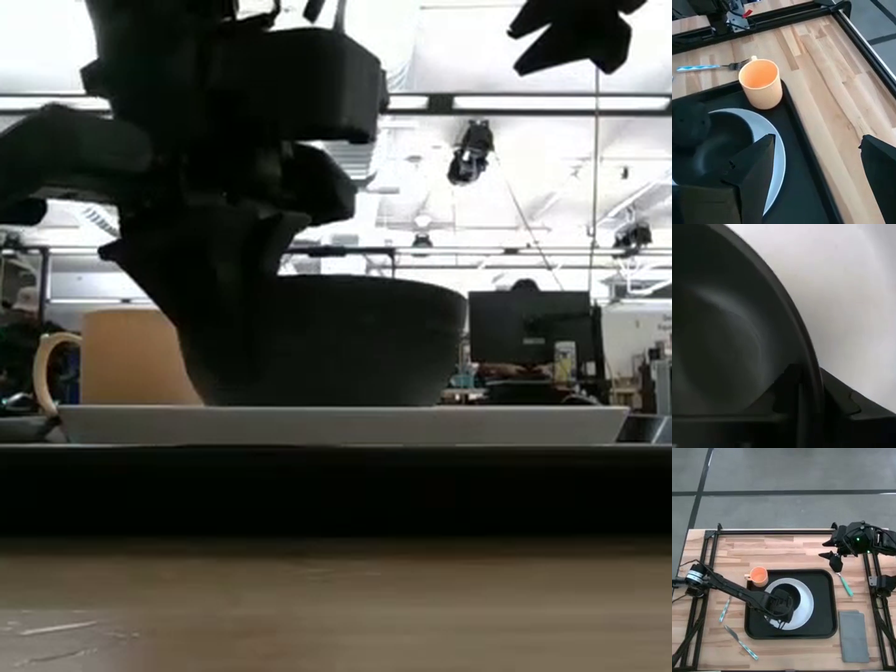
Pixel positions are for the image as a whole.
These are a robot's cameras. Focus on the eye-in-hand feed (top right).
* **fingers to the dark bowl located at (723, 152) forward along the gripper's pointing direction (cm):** 27.0
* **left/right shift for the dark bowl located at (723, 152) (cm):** left by 17.8
